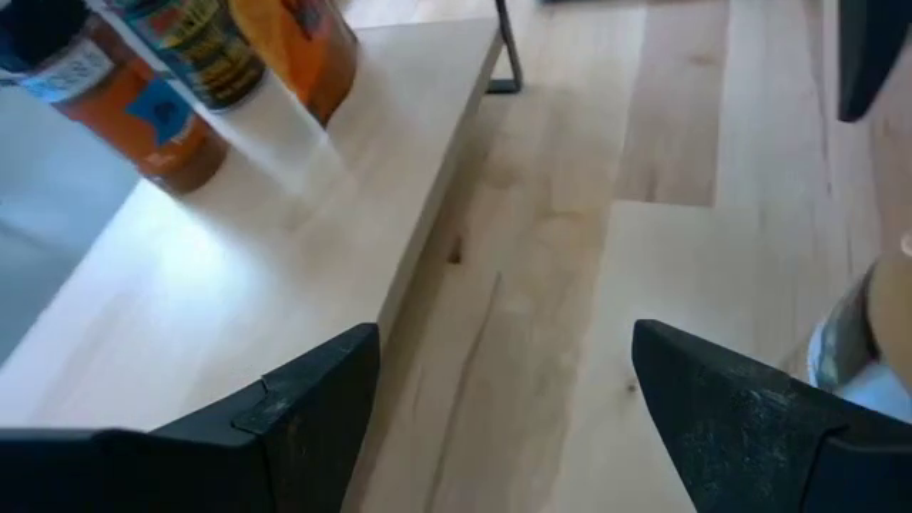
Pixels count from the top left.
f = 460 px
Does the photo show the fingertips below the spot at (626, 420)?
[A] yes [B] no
B
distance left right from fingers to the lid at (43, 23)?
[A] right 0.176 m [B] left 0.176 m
B
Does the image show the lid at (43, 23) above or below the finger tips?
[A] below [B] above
B
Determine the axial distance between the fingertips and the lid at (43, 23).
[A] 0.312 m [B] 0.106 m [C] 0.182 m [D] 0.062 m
B
